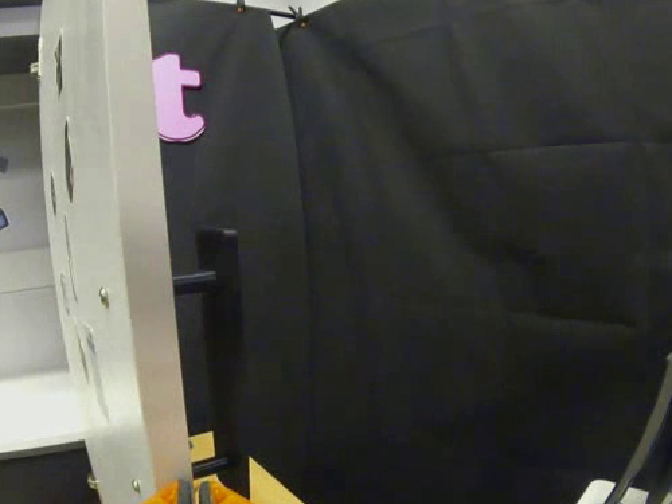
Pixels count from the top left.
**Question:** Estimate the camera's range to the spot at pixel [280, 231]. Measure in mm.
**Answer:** about 1134 mm

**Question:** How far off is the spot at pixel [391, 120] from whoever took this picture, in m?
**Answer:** about 1.051 m

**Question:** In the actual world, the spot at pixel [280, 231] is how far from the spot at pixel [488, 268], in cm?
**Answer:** about 53.3 cm

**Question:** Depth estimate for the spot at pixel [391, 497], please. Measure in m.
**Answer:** about 1.054 m

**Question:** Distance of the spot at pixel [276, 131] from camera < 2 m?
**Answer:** yes

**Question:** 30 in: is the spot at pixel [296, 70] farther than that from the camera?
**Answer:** yes

